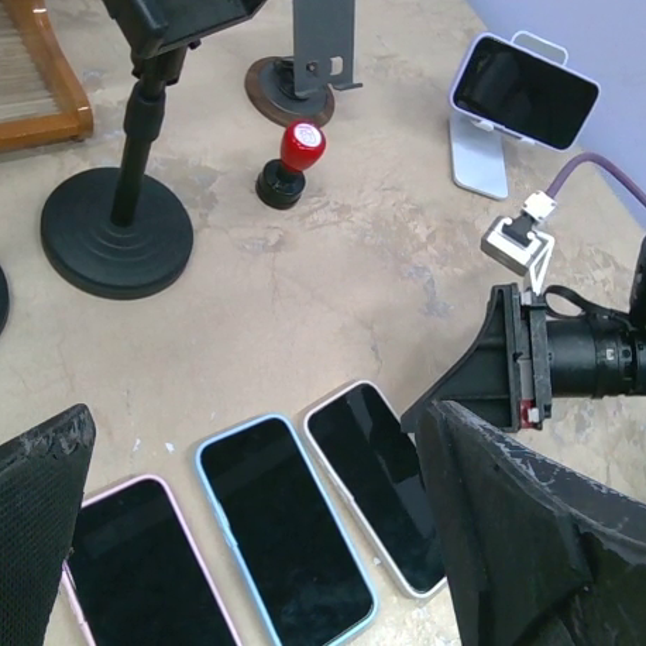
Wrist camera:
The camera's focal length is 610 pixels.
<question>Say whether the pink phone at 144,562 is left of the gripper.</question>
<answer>Yes</answer>
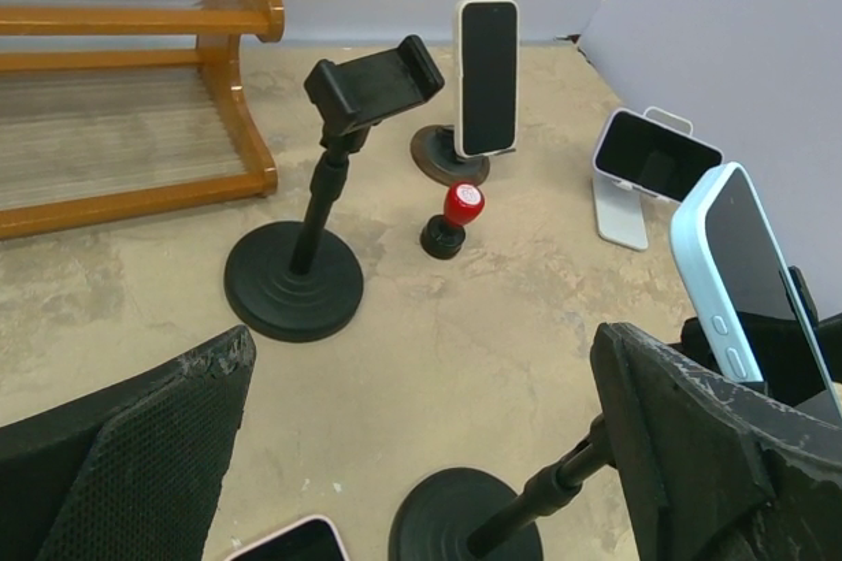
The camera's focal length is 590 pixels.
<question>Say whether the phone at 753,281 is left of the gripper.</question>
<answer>No</answer>
